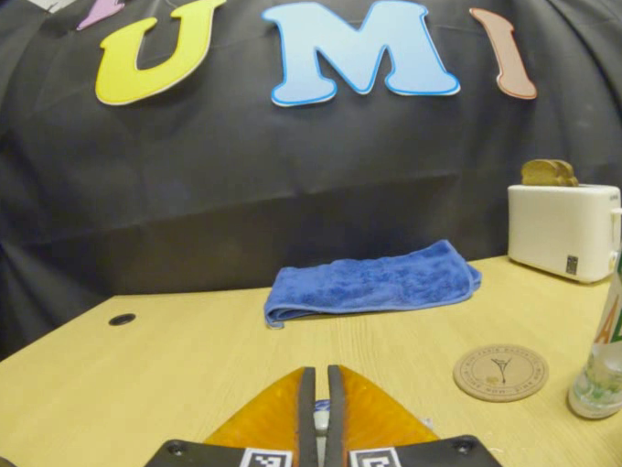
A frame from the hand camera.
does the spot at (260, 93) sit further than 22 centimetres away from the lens Yes
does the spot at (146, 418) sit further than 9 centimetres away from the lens Yes
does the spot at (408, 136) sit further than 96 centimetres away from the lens No
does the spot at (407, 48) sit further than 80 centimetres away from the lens No
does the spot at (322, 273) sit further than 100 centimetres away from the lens No
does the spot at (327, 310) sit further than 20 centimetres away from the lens Yes
